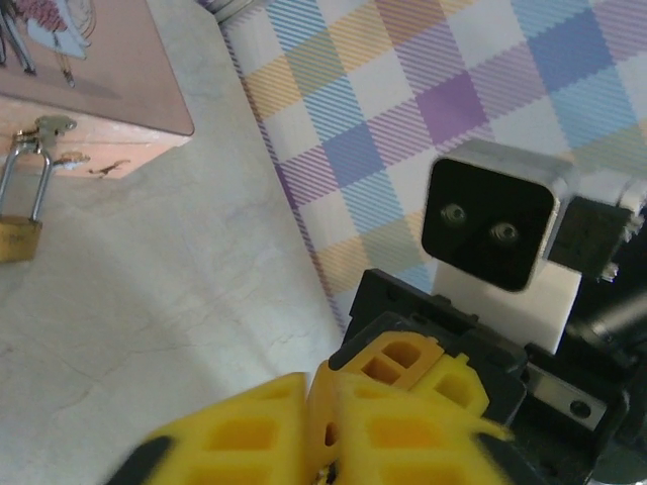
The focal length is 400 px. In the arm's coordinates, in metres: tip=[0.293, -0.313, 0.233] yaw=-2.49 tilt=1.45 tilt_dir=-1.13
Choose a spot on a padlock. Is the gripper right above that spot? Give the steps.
Padlock: pixel (18, 237)
Spot straight below the gripper: left of the image
Gap right in the image: about -0.039 m (measured parallel to the ground, though from here the point appears right of the landing spot)
Gap up in the image: about 0.135 m
Image right, in the arm's axes = (cos(yaw), sin(yaw)) = (cos(-2.49), sin(-2.49)) = (-0.795, -0.606)
Image up, in the arm's axes = (-sin(yaw), cos(yaw)) = (0.606, -0.795)
Move = gap right * image right + gap up * image up = -0.039 * (-0.795, -0.606) + 0.135 * (0.606, -0.795) = (0.113, -0.084) m
Goal = tip + move = (0.293, -0.313) + (0.113, -0.084) = (0.406, -0.397) m
Distance to move = sqrt(0.113^2 + (-0.084)^2) = 0.141 m
Lined up (within 0.02 m)? 0.141 >= 0.02, so no
